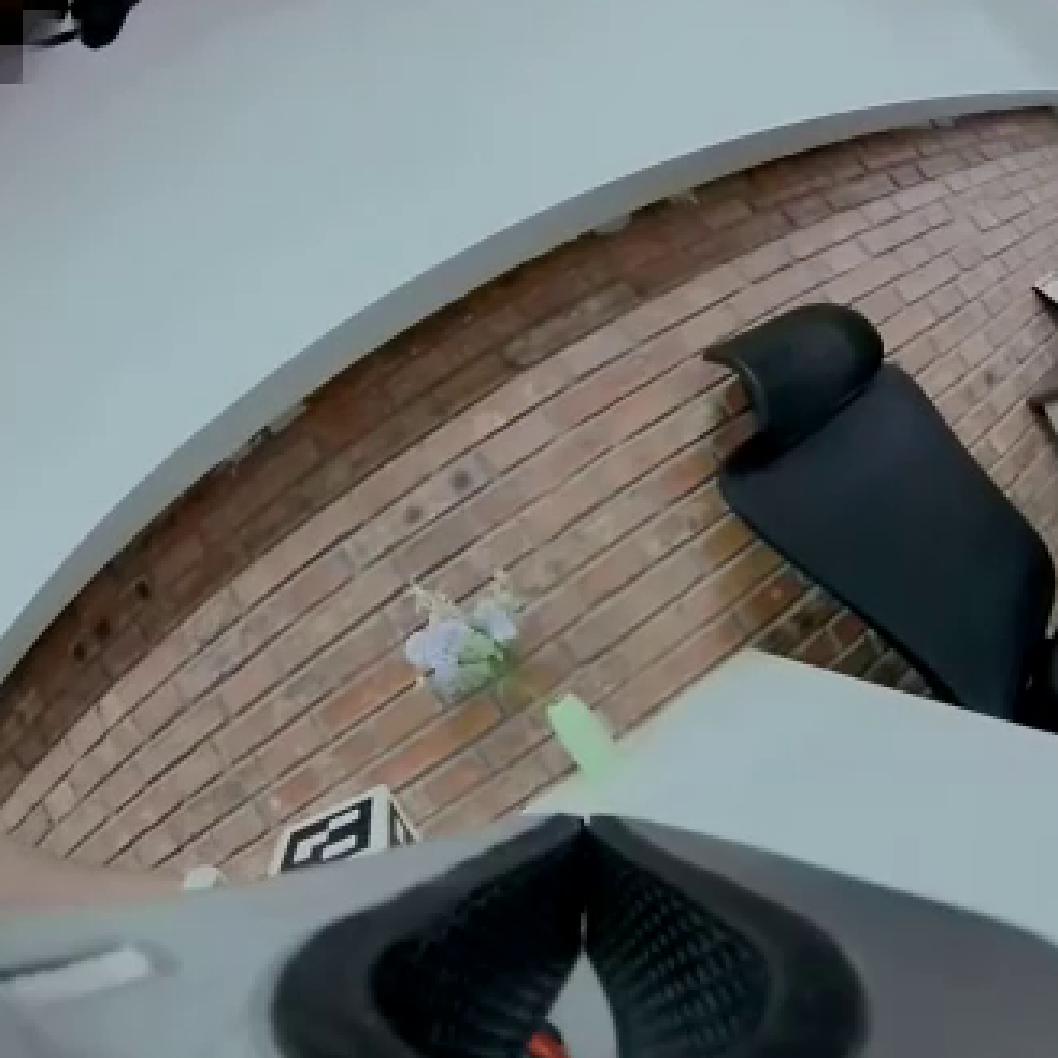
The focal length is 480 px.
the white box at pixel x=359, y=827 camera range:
20.3 centimeters
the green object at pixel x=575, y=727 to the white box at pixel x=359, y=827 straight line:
41.5 centimeters
